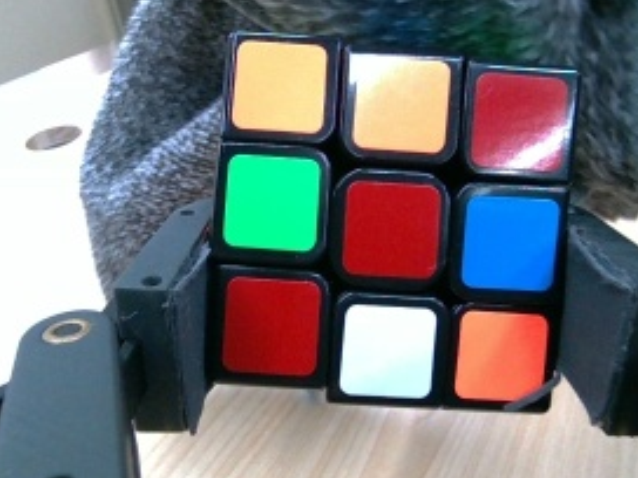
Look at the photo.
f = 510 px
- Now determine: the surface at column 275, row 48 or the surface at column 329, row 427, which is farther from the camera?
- the surface at column 329, row 427
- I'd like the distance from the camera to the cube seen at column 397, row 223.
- 0.086 m
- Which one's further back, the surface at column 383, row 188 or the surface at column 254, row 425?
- the surface at column 254, row 425
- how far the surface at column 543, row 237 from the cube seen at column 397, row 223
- 0.025 m
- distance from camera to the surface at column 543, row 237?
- 0.086 m
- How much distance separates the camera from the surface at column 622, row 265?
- 0.075 m
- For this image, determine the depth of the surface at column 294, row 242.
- 0.087 m
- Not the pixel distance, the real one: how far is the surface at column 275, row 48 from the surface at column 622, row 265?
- 0.064 m
